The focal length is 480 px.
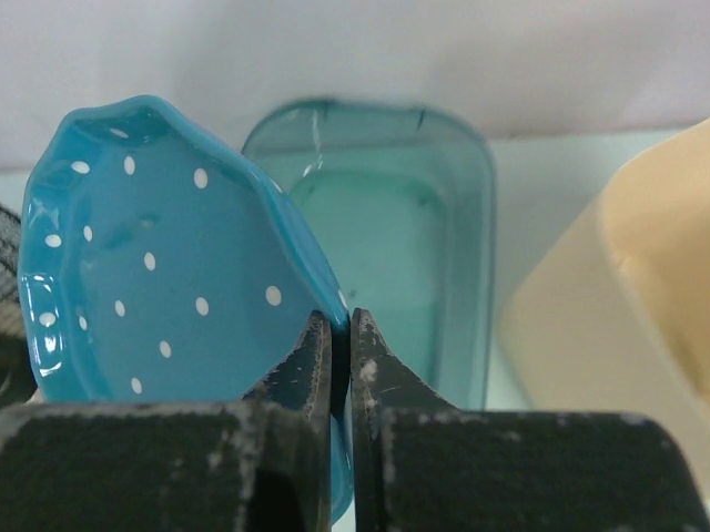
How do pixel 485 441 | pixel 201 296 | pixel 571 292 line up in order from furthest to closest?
pixel 571 292 → pixel 201 296 → pixel 485 441

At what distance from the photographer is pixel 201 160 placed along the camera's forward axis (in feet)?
0.57

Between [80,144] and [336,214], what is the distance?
350 mm

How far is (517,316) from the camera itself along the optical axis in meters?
0.43

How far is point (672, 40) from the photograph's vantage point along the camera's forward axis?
449 millimetres

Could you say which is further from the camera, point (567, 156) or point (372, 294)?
point (567, 156)

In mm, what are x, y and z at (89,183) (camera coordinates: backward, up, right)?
(-213, 37, -121)

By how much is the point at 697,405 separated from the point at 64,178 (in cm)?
31.0

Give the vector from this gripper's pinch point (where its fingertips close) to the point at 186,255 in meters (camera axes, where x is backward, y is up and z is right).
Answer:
(-0.040, 0.022, -0.064)

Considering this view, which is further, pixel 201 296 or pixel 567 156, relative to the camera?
pixel 567 156

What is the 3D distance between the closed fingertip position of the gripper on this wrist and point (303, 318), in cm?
1.6

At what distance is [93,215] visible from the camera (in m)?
0.21

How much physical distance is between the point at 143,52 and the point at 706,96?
594 mm

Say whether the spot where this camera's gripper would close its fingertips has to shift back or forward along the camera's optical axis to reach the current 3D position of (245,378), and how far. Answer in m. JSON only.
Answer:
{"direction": "forward", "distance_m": 0.035}

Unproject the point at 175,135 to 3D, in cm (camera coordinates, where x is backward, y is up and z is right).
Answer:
(-17.8, 4.9, -6.8)

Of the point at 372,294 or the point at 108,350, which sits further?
the point at 372,294

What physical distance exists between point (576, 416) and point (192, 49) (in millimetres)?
457

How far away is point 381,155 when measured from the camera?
1.802ft

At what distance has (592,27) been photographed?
1.391 ft

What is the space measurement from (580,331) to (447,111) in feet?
1.01

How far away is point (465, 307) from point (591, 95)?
271mm

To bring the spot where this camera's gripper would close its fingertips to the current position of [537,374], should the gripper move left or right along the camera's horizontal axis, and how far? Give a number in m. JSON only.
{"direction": "right", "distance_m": 0.158}

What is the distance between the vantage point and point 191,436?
0.110 ft

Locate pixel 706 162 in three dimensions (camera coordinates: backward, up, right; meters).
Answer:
(-0.323, 0.070, 0.236)

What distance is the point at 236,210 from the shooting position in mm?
169

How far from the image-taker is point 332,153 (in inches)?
21.72

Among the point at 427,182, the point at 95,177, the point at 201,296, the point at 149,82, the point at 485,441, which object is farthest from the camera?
the point at 427,182
